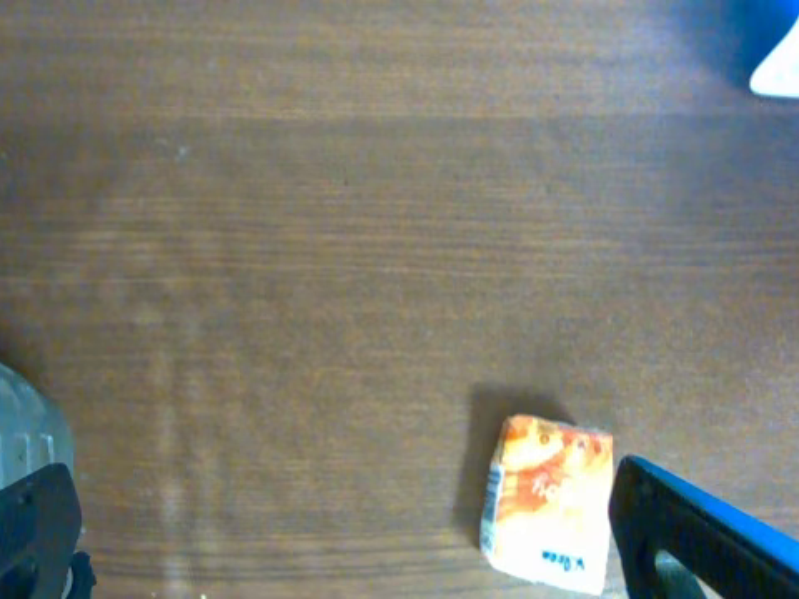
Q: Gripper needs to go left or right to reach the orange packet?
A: right
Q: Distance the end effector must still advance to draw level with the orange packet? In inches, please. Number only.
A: 4.7
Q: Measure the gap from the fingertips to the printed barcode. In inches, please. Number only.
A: 8.0
